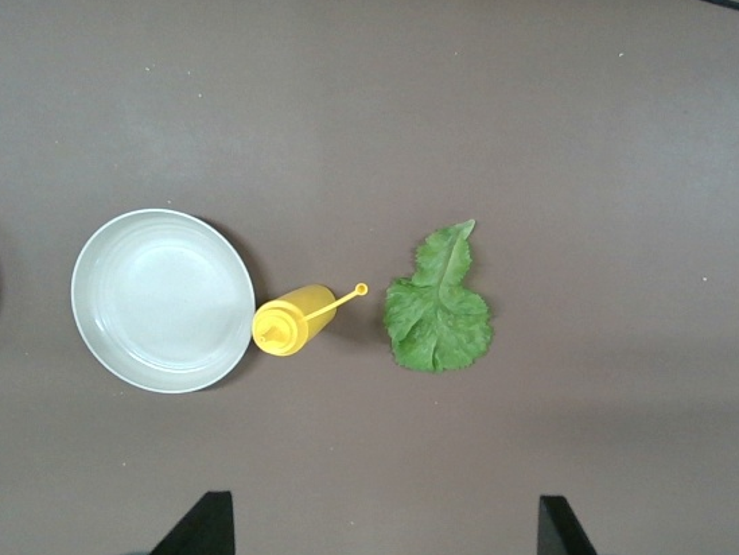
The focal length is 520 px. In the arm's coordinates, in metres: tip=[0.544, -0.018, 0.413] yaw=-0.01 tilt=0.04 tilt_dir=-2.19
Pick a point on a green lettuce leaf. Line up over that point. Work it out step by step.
Green lettuce leaf: at (438, 321)
Where the gripper would land: (420, 317)
Error right in the image ~ 0.019 m
Error up in the image ~ -0.004 m
Image right, in the arm's axes = (cos(yaw), sin(yaw)) = (cos(-0.01), sin(-0.01)) = (1.000, -0.010)
Image up, in the arm's axes = (-sin(yaw), cos(yaw)) = (0.010, 1.000)
Move = error right * image right + error up * image up = 0.019 * (1.000, -0.010) + (-0.004) * (0.010, 1.000) = (0.019, -0.004) m
Goal = tip + move = (0.544, -0.018) + (0.019, -0.004) = (0.563, -0.022) m
Distance to move = sqrt(0.019**2 + (-0.004)**2) = 0.019 m
Lined up before moving (within 0.02 m)? 0.019 < 0.02, so yes
